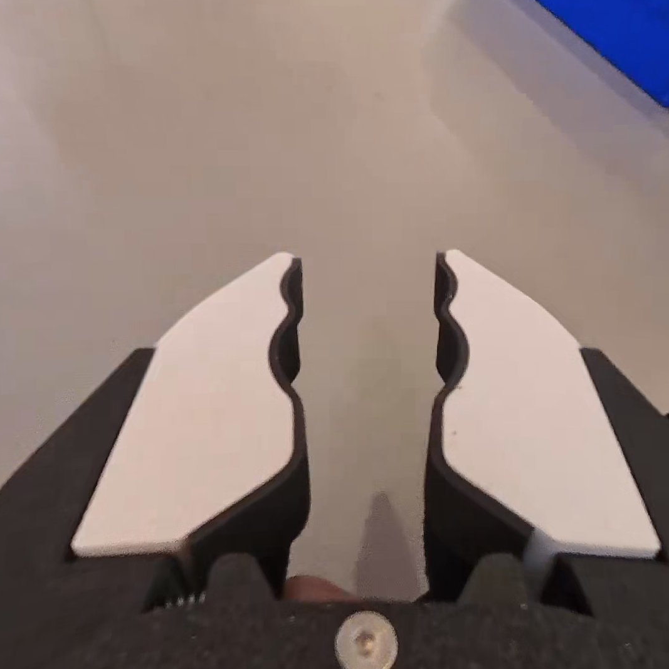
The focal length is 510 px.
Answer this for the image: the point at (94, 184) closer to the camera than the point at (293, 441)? Nope.
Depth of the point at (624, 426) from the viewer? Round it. About 8 cm.
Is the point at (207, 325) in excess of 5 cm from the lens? Yep.
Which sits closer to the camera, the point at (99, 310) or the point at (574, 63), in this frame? The point at (99, 310).
